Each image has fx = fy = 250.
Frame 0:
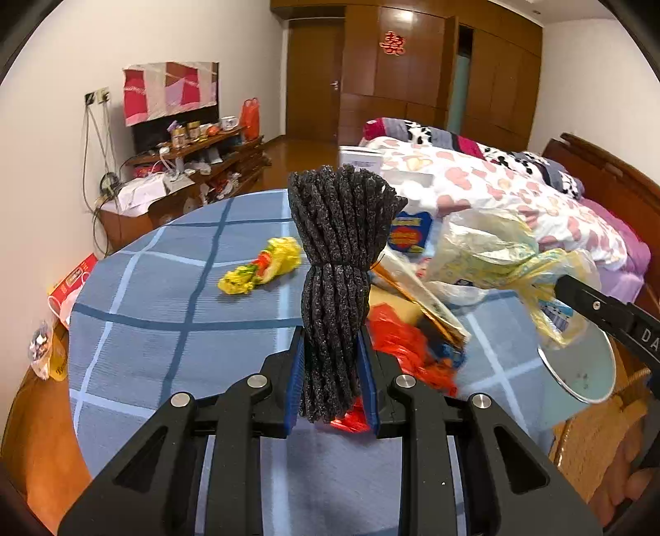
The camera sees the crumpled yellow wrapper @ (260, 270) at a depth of 0.28 m.
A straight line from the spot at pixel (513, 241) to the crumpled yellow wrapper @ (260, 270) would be 0.25 m long.
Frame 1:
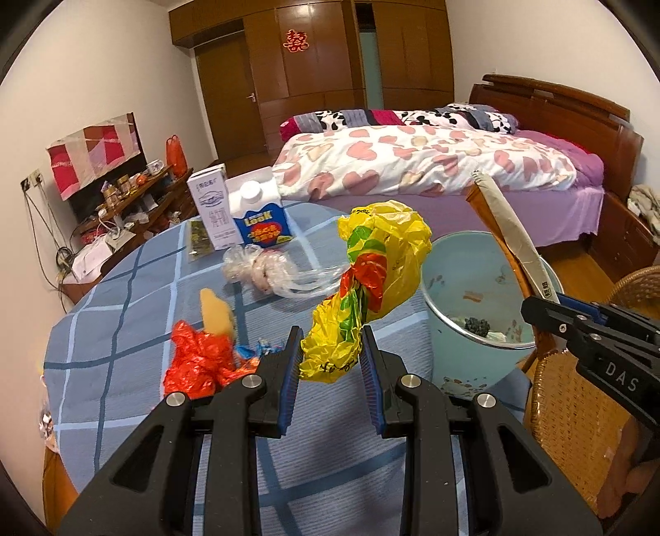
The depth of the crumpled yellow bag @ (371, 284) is 0.12 m.
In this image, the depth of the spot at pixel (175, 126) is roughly 2.27 m.
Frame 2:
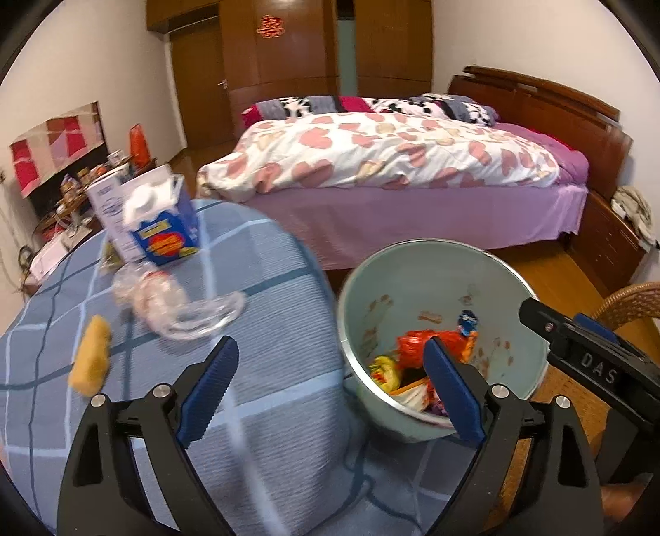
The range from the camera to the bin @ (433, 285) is 0.32 m.
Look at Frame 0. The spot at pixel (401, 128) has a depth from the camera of 1.41 m.
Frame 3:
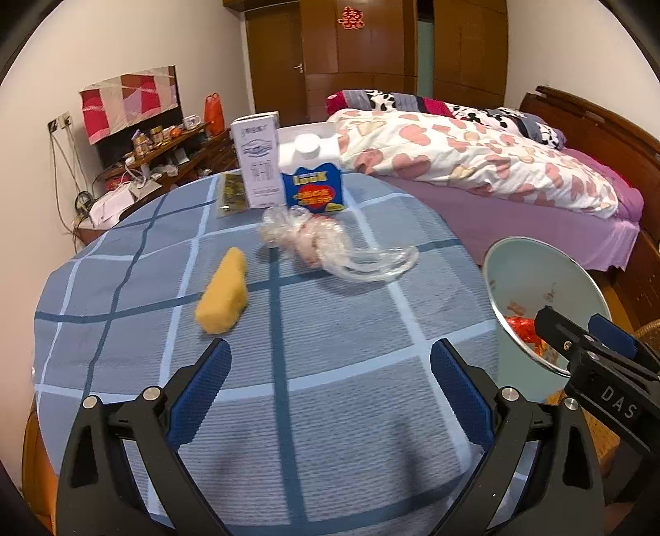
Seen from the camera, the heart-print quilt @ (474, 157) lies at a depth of 0.65 m.
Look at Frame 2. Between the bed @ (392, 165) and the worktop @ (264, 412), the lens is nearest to the worktop.
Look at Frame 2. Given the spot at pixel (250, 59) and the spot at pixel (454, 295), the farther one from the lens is the spot at pixel (250, 59).
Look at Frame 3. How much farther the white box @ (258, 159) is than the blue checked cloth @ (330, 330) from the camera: 0.10 m.
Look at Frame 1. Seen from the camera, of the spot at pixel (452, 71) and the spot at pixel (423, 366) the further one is the spot at pixel (452, 71).
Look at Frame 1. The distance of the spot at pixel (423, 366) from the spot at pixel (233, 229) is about 0.33 m.
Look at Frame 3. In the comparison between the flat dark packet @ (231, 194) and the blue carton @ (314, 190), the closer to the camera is the blue carton.
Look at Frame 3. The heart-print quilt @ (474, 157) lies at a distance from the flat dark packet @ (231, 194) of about 0.72 m.
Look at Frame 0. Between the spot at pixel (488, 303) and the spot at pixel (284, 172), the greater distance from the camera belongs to the spot at pixel (284, 172).
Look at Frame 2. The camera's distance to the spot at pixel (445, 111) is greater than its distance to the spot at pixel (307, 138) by 0.67 m.
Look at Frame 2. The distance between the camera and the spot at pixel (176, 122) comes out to 2.83 m.
